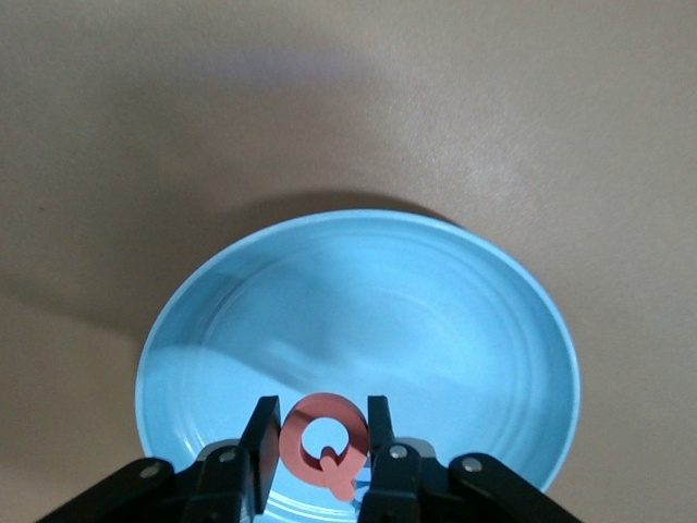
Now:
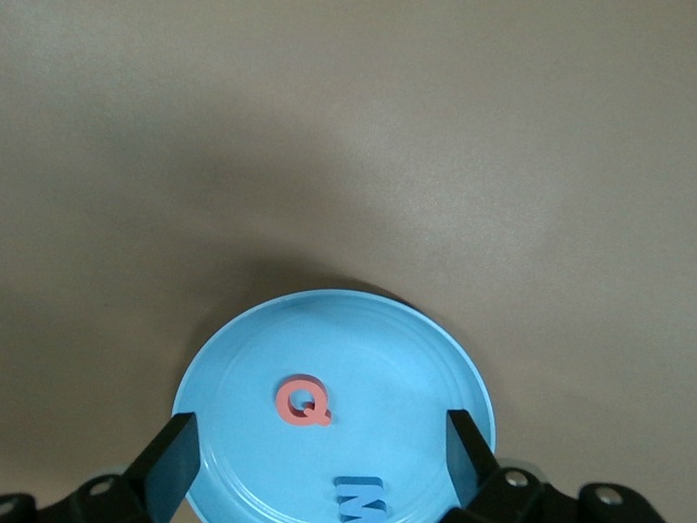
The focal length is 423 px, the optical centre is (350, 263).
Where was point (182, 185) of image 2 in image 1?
[161, 29]
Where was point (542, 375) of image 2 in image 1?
[634, 349]
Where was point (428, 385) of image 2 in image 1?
[490, 352]
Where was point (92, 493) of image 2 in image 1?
on the gripper
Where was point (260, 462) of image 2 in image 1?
hidden
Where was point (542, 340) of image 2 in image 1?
[645, 305]
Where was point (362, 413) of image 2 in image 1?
[397, 382]
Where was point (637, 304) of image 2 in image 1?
out of view
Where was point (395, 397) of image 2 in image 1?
[444, 364]
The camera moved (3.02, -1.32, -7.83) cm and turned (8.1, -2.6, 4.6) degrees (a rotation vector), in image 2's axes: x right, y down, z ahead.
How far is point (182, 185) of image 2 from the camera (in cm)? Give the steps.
Match in image 1: (161, 29)
Lens distortion: small
Corrected for the turn = (161, 29) rotated by (-8.1, 2.6, -4.6) degrees = (180, 119)
Disparity in y = 119 − 185 = -66 px
Pixels from centre = 119 − 263 = -144 px
Depth = (focal length × move down − pixels from centre × move ahead) / disparity = (423 × (-1.32) − (-144) × (-7.83)) / (-66) = (-558.36 − 1127.52) / (-66) = -1685.88 / (-66) = 25.5 cm
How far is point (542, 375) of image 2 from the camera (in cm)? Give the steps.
Match in image 1: (634, 349)
Lens distortion: small
Corrected for the turn = (634, 349) rotated by (-8.1, 2.6, -4.6) degrees = (683, 392)
Disparity in x = 683 − 542 = 141 px
Pixels from centre = 683 − 350 = 333 px
Depth = (focal length × move right − pixels from centre × move ahead) / disparity = (423 × 3.02 − 333 × (-7.83)) / 141 = (1277.46 − (-2607.39)) / 141 = 3884.85 / 141 = 27.6 cm
